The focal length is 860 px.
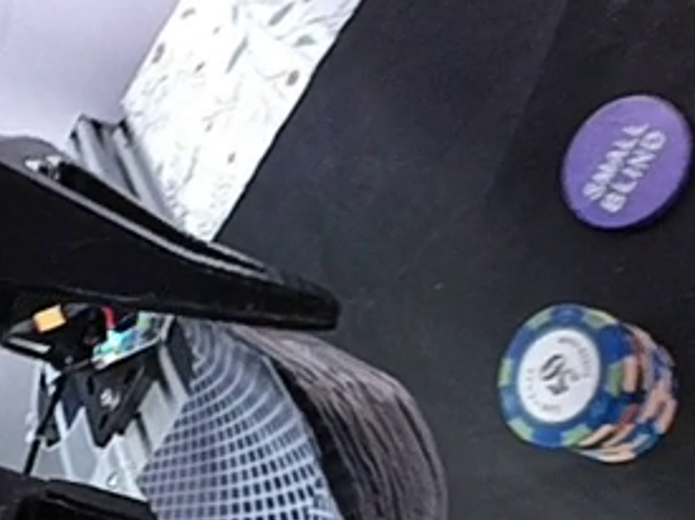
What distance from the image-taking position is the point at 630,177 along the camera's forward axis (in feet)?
0.873

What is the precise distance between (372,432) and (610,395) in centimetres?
10.4

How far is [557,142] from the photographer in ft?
0.977

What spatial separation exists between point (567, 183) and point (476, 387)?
0.077 meters

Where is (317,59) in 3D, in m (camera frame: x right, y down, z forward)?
(-0.016, -0.104, 0.438)

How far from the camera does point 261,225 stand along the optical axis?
42.5cm

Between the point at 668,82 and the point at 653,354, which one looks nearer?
the point at 653,354

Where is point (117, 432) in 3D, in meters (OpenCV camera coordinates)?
(-0.132, 0.097, 0.476)

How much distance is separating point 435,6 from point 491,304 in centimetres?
15.2

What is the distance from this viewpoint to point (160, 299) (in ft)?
0.478

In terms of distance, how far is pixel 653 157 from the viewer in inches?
10.31

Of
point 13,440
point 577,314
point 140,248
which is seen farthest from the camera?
point 13,440

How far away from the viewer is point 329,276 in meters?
0.372

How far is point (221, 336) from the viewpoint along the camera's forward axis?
0.155 meters

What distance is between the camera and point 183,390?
43.7 cm

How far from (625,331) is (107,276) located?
0.471 ft

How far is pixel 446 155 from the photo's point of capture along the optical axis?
339 millimetres

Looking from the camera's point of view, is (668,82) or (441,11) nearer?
(668,82)

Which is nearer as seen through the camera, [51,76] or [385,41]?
[385,41]

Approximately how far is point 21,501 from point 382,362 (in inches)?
6.97

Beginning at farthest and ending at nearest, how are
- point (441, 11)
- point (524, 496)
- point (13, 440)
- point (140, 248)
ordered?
point (13, 440) → point (441, 11) → point (524, 496) → point (140, 248)

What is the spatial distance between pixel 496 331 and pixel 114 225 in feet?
0.592

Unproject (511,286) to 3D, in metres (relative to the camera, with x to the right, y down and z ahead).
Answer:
(0.056, 0.009, 0.293)
